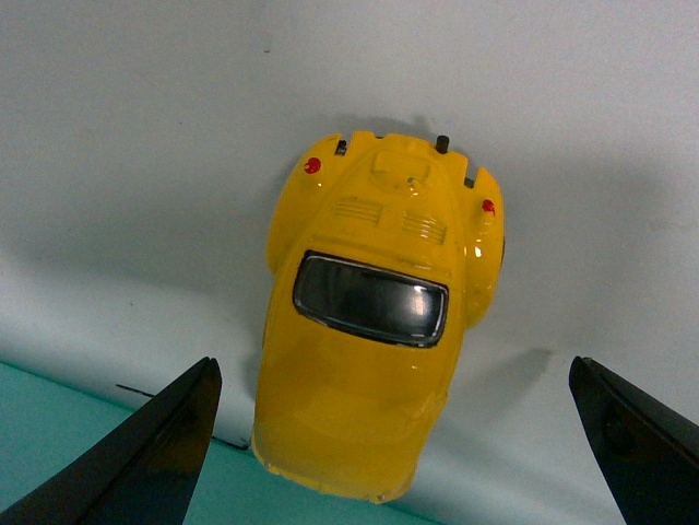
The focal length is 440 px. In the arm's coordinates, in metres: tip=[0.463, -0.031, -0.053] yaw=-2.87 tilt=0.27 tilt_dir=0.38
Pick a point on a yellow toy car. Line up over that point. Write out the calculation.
Yellow toy car: at (366, 329)
Going straight down, the gripper lands at: (387, 360)
Offset right in the image ≈ -0.002 m
Offset up in the image ≈ 0.023 m
Image right, in the arm's axes = (cos(yaw), sin(yaw)) = (cos(-2.87), sin(-2.87)) = (-0.963, -0.268)
Image up, in the arm's axes = (-sin(yaw), cos(yaw)) = (0.268, -0.963)
Move = offset right * image right + offset up * image up = -0.002 * (-0.963, -0.268) + 0.023 * (0.268, -0.963) = (0.008, -0.022) m
Target = tip + move = (0.463, -0.031) + (0.008, -0.022) = (0.471, -0.053) m
Distance to move = sqrt(0.008^2 + (-0.022)^2) = 0.023 m
Lined up before moving (within 0.02 m)? 0.023 >= 0.02, so no
